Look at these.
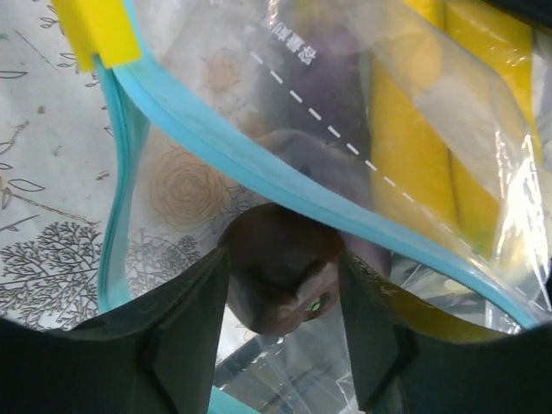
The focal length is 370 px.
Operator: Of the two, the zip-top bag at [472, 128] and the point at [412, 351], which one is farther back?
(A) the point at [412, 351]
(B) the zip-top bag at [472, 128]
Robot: (B) the zip-top bag at [472, 128]
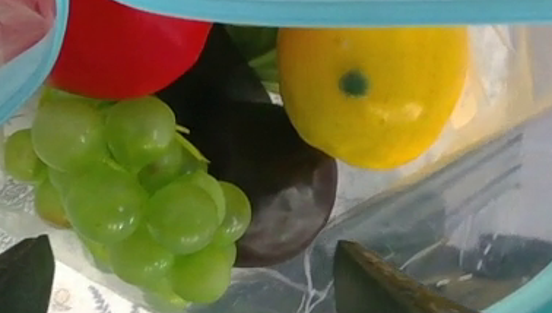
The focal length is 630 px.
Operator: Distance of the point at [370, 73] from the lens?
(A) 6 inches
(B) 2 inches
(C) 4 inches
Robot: (A) 6 inches
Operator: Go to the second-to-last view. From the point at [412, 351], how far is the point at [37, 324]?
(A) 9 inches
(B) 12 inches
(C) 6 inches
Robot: (C) 6 inches
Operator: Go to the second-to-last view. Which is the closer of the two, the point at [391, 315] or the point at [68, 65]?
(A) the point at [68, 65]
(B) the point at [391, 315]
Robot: (B) the point at [391, 315]
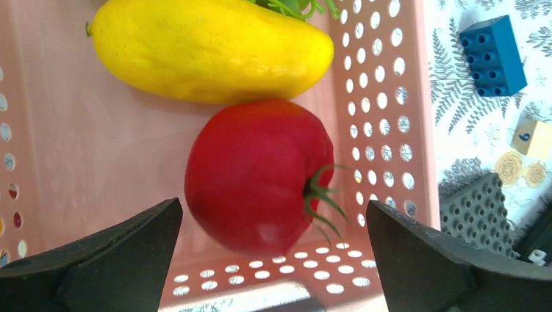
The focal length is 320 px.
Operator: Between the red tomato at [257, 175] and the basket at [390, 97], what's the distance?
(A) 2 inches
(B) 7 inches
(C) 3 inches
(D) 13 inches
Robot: (C) 3 inches
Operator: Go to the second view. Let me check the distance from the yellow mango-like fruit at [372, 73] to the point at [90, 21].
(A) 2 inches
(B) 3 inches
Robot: (B) 3 inches
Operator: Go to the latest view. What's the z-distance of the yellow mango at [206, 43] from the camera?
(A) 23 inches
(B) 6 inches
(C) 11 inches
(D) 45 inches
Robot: (B) 6 inches
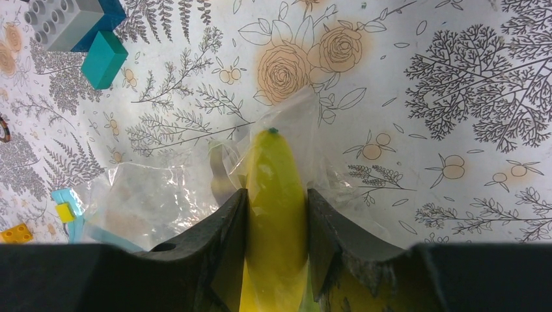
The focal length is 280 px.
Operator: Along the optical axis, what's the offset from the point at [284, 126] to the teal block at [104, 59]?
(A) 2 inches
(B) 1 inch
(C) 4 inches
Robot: (A) 2 inches
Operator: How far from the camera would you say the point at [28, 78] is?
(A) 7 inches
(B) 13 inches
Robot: (B) 13 inches
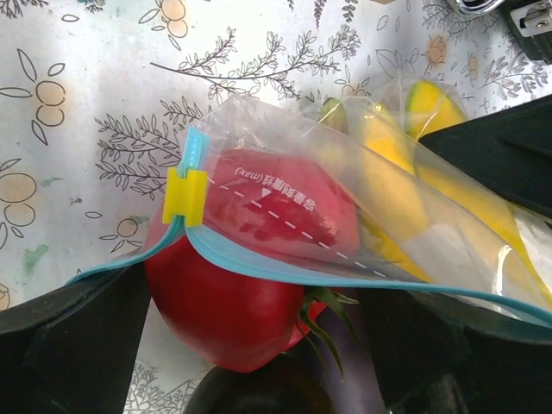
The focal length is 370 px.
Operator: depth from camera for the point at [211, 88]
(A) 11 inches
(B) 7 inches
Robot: (B) 7 inches
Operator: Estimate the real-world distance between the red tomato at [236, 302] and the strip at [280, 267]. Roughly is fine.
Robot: 1 inch
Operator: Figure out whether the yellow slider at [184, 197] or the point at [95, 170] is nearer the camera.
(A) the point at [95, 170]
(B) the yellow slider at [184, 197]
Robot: (B) the yellow slider at [184, 197]
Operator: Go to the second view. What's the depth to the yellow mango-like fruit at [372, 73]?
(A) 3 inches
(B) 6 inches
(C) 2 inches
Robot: (B) 6 inches
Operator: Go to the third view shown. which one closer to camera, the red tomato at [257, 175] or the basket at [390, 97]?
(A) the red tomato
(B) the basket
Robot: (A) the red tomato
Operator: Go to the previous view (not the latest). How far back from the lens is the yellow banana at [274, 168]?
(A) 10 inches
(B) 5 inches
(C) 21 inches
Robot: (B) 5 inches
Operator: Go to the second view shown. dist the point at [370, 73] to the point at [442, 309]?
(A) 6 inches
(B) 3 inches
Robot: (B) 3 inches
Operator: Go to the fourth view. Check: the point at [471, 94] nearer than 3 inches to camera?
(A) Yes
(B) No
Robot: (B) No
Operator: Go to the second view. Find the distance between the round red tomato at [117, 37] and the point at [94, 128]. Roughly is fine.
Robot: 1 inch
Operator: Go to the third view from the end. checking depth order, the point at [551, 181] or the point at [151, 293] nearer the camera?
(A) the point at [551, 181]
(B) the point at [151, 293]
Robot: (B) the point at [151, 293]
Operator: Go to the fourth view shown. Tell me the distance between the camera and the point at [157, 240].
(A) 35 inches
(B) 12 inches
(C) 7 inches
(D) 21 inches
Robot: (B) 12 inches
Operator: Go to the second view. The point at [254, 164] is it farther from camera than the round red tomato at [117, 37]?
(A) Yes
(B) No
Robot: (A) Yes
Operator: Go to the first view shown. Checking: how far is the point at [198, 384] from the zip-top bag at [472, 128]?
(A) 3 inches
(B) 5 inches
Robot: (B) 5 inches
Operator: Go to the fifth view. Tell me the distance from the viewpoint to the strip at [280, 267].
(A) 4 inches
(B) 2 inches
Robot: (A) 4 inches
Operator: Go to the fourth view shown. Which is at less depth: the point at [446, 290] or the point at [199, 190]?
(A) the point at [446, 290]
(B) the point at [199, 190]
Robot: (A) the point at [446, 290]
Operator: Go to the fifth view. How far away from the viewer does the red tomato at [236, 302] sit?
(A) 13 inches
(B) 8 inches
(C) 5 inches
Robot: (C) 5 inches
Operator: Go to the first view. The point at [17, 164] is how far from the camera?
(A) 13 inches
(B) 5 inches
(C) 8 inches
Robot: (B) 5 inches
